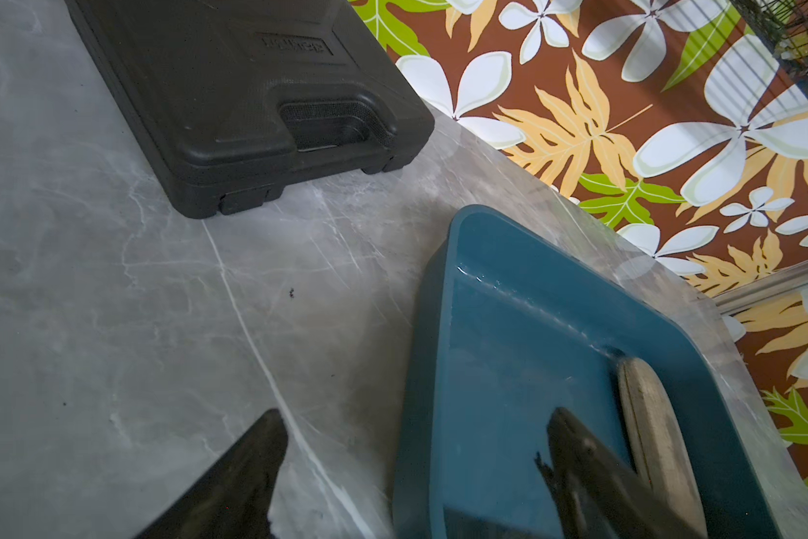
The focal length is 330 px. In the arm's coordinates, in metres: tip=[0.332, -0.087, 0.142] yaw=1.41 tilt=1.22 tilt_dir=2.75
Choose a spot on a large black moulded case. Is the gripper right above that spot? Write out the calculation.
Large black moulded case: pixel (260, 91)
Where the gripper would land: (292, 476)
Gap right in the picture ≈ -0.086 m
Gap up in the picture ≈ 0.191 m
Picture right, in the arm's axes = (cos(yaw), sin(yaw)) = (cos(1.41), sin(1.41)) = (0.160, 0.987)
Picture up, in the arm's axes = (-sin(yaw), cos(yaw)) = (-0.987, 0.160)
Move = gap right * picture right + gap up * picture up = -0.086 * (0.160, 0.987) + 0.191 * (-0.987, 0.160) = (-0.202, -0.054) m
Goal = tip + move = (0.332, -0.087) + (-0.202, -0.054) = (0.130, -0.141) m
Distance to move = sqrt((-0.202)^2 + (-0.054)^2) = 0.209 m
Lined up (within 0.02 m)? 0.209 >= 0.02, so no
